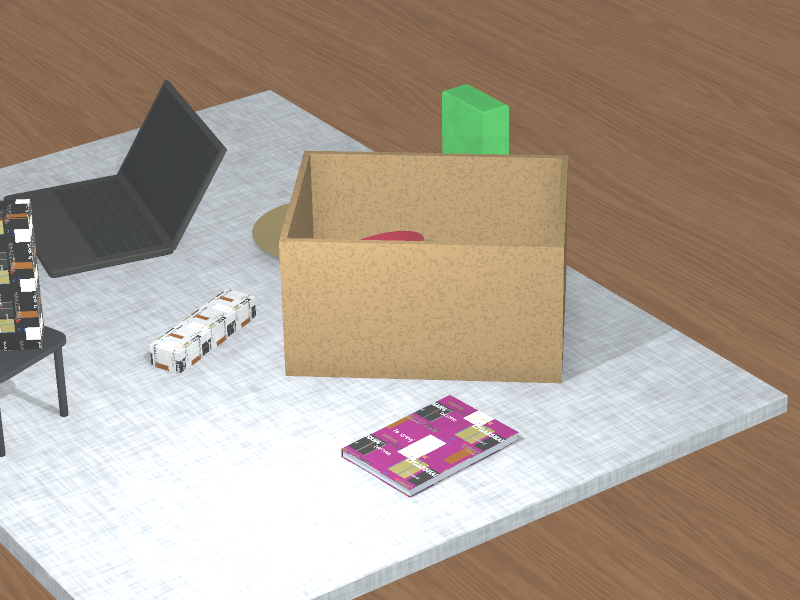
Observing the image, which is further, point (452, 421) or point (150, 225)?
point (150, 225)

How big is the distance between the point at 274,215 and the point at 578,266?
1758 millimetres

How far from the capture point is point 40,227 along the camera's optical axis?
3761mm

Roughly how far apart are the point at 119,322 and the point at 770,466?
1667mm

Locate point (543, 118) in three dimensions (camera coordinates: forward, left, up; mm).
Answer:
(6155, -382, 483)

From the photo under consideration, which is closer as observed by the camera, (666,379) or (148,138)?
(666,379)

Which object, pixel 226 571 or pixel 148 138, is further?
pixel 148 138

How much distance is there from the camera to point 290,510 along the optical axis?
304.8 cm

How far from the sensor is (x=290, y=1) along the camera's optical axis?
6.933 metres

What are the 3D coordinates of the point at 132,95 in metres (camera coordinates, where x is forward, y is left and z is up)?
(6.340, 0.734, 0.561)

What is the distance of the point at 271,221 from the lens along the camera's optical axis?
3759 millimetres

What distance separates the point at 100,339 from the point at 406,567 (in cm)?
73.5

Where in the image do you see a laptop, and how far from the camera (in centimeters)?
(131, 197), 385.2 centimeters

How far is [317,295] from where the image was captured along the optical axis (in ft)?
10.776

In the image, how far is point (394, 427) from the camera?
319.9cm

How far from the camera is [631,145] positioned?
5.996 metres

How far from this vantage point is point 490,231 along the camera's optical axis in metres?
3.538

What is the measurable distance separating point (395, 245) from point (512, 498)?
0.411 metres
